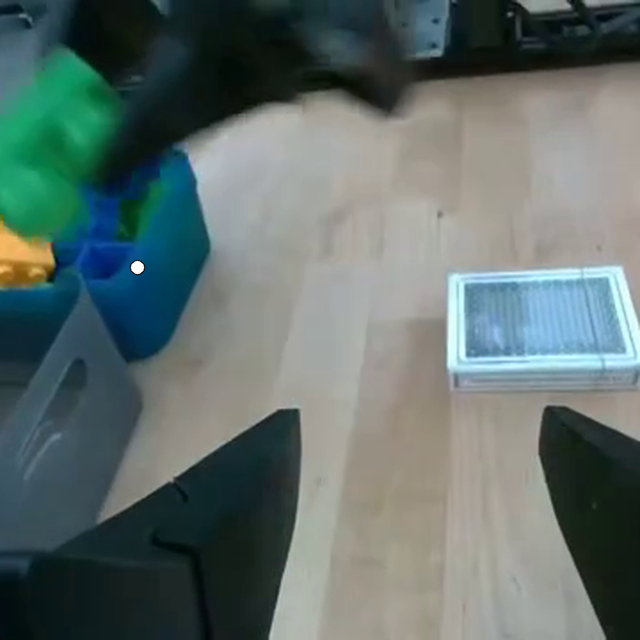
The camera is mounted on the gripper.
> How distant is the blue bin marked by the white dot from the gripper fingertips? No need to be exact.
The fingertips are 233 millimetres from the blue bin marked by the white dot.
